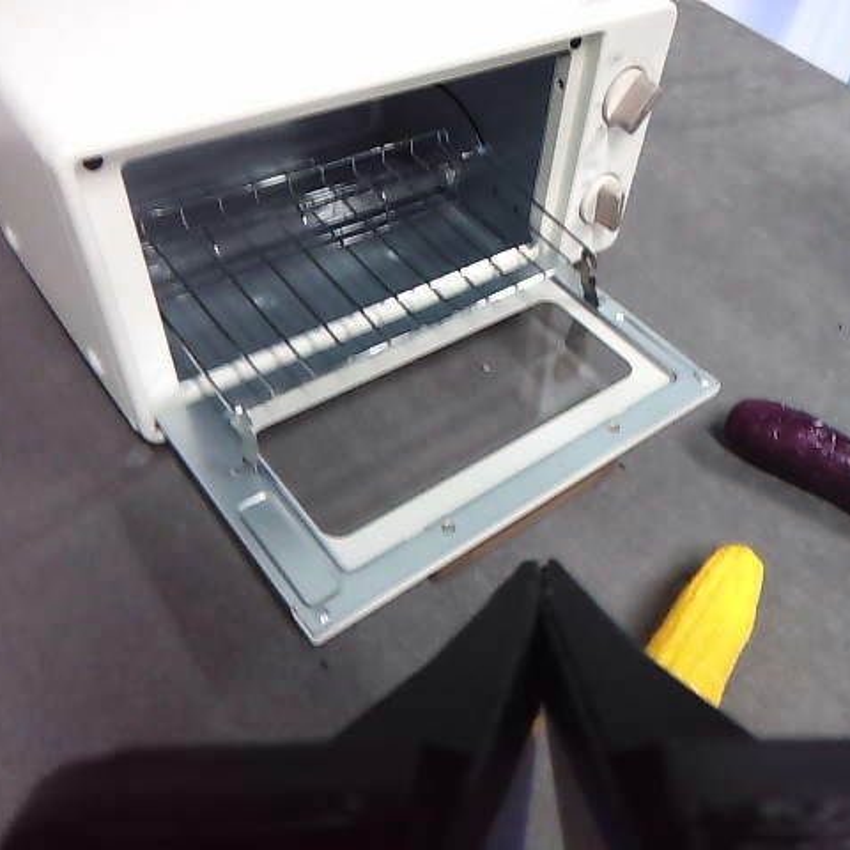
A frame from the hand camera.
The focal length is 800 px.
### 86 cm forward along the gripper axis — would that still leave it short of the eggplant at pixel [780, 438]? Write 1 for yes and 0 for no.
0

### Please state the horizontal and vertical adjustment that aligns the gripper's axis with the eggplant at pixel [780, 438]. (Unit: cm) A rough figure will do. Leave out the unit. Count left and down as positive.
(-15, 11)

